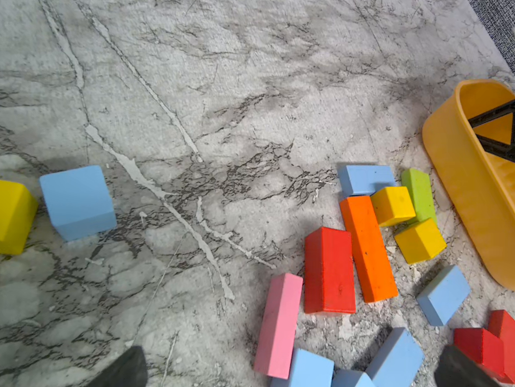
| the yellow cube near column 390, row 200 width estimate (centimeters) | 4 |
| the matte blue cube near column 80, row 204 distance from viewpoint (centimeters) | 16 |
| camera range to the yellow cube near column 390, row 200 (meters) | 0.27 |
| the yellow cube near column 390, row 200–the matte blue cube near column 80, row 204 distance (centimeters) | 23 |
